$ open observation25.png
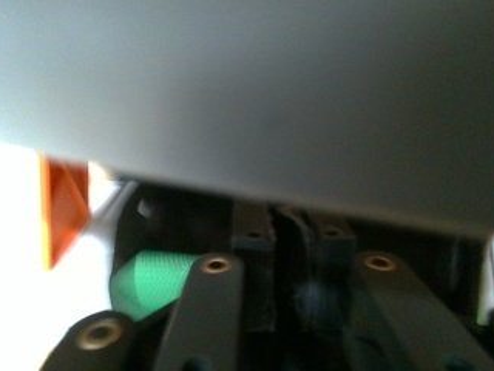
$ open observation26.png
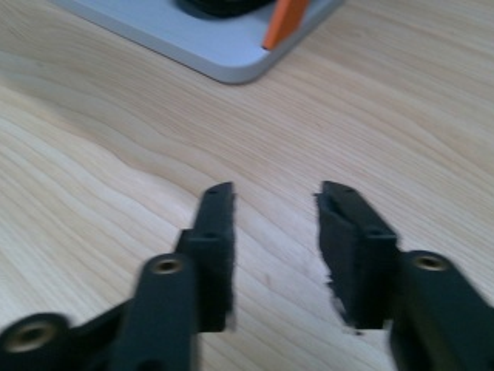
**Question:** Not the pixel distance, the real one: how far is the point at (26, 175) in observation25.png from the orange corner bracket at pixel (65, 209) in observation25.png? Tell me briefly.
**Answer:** Just about 9.1 centimeters.

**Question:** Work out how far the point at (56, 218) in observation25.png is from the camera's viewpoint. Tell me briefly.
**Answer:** Depth: 18.4 centimeters.

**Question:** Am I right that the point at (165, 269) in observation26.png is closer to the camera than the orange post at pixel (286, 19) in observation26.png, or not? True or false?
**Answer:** true

